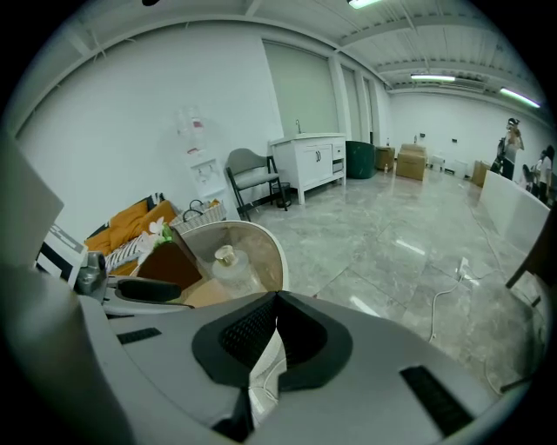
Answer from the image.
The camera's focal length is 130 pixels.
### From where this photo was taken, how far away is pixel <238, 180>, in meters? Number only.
1.53

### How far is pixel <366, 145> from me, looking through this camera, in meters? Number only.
1.65

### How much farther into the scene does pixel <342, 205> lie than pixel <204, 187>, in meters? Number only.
0.29

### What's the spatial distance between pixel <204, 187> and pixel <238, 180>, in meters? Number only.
0.49

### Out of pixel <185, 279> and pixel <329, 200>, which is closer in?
pixel <185, 279>

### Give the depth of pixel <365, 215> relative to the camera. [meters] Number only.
1.16

